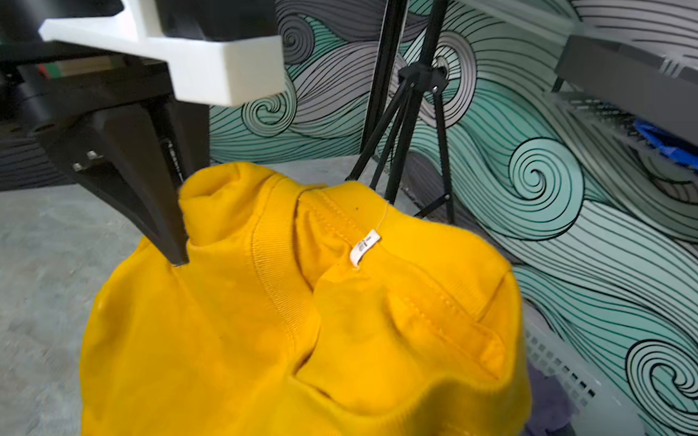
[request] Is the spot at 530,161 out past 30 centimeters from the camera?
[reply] Yes
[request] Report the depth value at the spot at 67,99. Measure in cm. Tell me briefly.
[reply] In this image, the depth of the spot at 67,99 is roughly 16.0 centimeters.
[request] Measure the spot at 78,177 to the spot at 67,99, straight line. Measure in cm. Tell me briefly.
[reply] Measured in 3D, the distance from the spot at 78,177 to the spot at 67,99 is 4.9 centimeters.
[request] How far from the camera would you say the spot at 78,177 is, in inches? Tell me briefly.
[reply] In camera coordinates, the spot at 78,177 has a depth of 7.7 inches.
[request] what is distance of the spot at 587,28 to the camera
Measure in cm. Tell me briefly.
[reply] Along the camera's viewing axis, the spot at 587,28 is 43.9 centimeters out.
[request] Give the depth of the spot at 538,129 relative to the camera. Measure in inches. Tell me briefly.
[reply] Relative to the camera, the spot at 538,129 sits at a depth of 21.1 inches.
